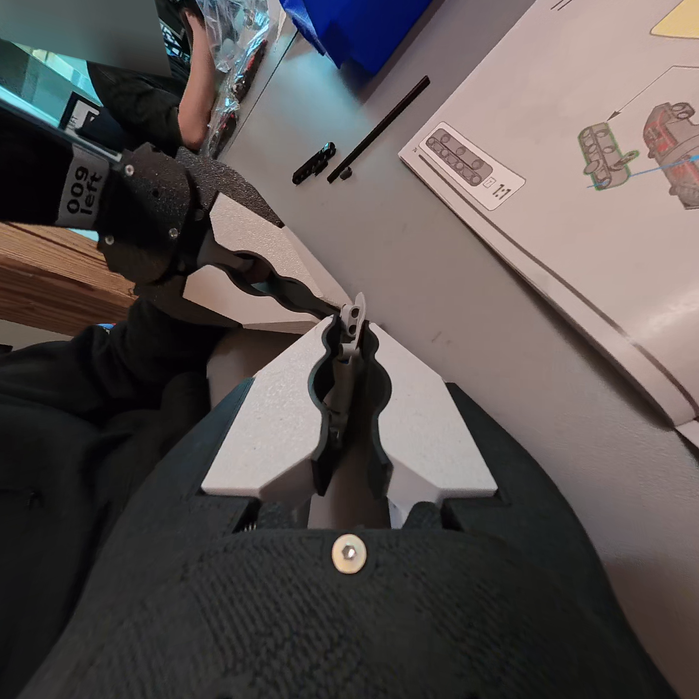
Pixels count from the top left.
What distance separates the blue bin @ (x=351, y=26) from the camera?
Along the camera's viewing axis, the blue bin @ (x=351, y=26) is 21.9 centimeters out.
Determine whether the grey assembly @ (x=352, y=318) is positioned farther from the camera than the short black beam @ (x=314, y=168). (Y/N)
N
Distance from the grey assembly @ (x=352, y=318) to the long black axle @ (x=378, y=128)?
The segment joining the long black axle @ (x=378, y=128) and the grey assembly @ (x=352, y=318) has a length of 17.0 centimeters.
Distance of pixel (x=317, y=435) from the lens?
Relative to the camera, pixel (x=317, y=435) sits at a depth of 7.5 centimeters.
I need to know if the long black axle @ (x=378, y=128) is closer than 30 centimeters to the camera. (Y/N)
Y
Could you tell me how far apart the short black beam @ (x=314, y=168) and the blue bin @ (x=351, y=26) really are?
Straight-line distance, the short black beam @ (x=314, y=168) to the blue bin @ (x=351, y=26): 9.6 centimeters.
